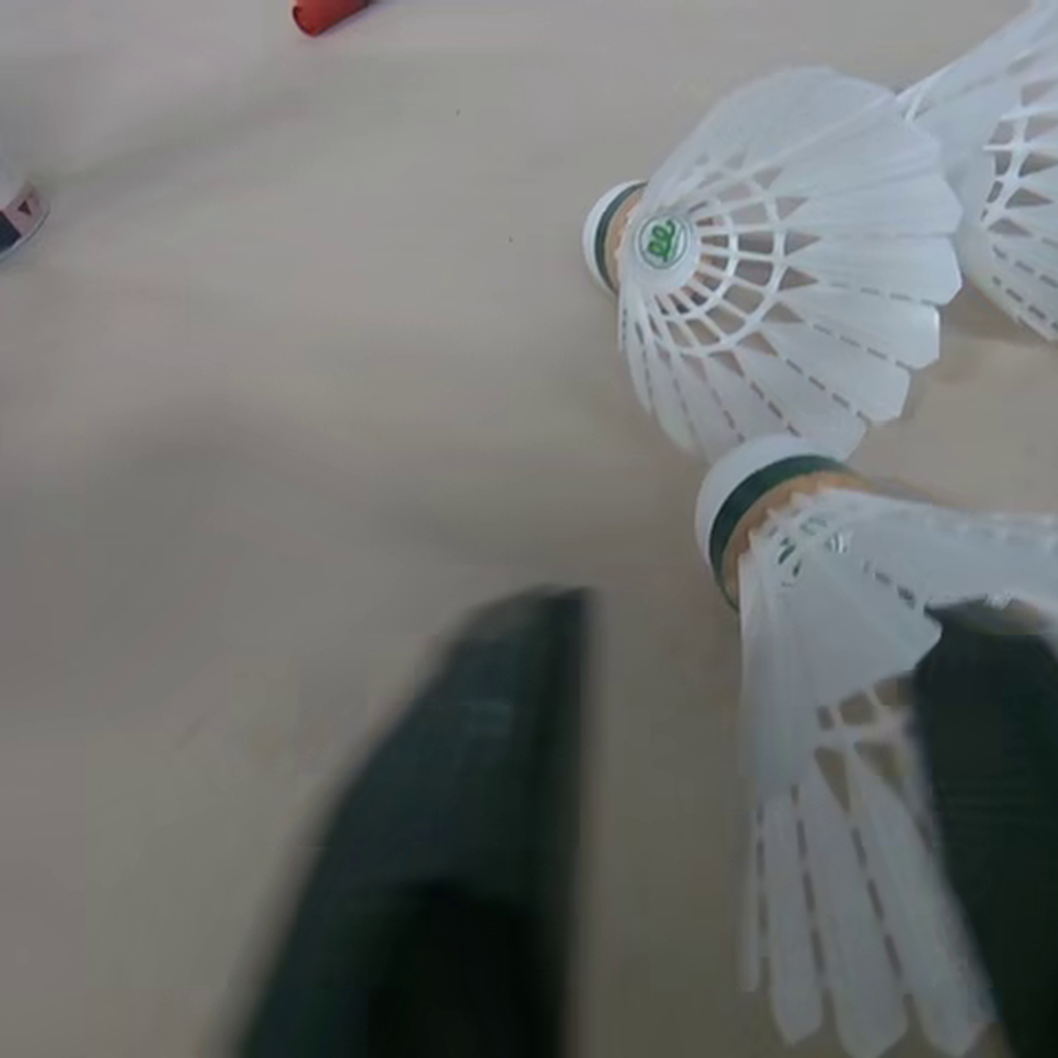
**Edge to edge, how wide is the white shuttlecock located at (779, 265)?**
6.7 centimetres

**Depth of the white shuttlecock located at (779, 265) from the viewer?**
15.9 centimetres

